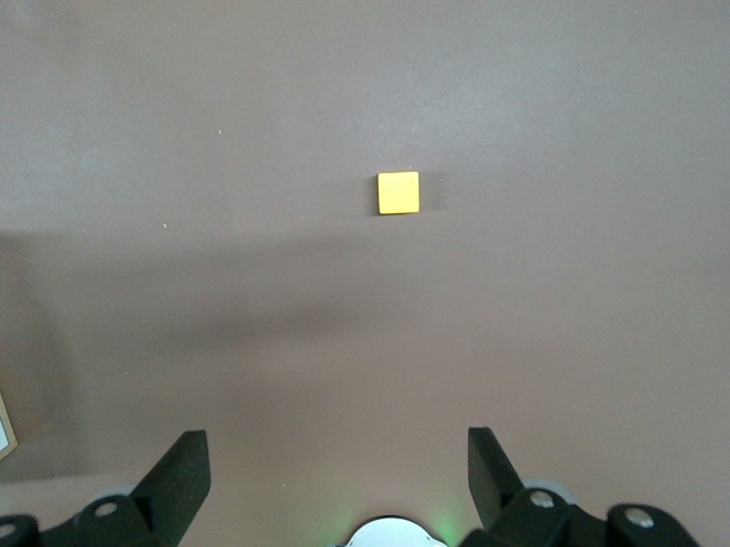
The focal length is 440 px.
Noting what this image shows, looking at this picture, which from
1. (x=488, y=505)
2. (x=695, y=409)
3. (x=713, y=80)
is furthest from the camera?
(x=695, y=409)

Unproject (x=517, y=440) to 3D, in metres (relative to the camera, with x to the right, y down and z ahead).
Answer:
(0.230, 0.254, 0.675)

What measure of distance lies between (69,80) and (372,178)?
0.416m

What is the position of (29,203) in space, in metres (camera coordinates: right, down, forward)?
(-0.472, -0.100, 0.609)

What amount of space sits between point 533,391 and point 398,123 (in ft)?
1.419

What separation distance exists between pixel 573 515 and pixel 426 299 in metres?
0.528

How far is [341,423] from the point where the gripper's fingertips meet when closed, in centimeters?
54.1

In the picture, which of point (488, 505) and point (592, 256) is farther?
point (592, 256)

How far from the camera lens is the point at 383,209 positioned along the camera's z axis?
57.9cm

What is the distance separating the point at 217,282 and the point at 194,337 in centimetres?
9.5

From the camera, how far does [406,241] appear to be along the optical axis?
60.9 cm

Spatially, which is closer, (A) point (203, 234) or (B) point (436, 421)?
(A) point (203, 234)

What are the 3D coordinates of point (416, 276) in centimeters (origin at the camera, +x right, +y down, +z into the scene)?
(6.9, 0.1, 62.0)

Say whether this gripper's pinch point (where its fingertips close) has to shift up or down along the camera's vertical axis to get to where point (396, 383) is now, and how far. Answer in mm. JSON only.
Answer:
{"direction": "down", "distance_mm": 102}

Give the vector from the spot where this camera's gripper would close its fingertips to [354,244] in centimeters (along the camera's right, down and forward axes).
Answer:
(-0.8, -10.2, 44.8)

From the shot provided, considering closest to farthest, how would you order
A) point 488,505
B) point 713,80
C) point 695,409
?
point 488,505 → point 713,80 → point 695,409

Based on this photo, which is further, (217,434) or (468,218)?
(217,434)

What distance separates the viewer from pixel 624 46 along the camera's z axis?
0.544 metres

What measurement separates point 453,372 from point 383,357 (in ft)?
0.346

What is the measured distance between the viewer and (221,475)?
0.704 metres

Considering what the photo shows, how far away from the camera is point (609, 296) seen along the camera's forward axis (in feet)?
2.031

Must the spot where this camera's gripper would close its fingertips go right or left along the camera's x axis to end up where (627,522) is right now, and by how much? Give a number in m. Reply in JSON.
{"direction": "right", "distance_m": 0.067}

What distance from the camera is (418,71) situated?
0.558 m

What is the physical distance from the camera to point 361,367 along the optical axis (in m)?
0.654

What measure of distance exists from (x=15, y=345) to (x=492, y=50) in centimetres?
79.8

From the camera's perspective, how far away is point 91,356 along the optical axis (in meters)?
0.661

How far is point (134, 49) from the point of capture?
560mm
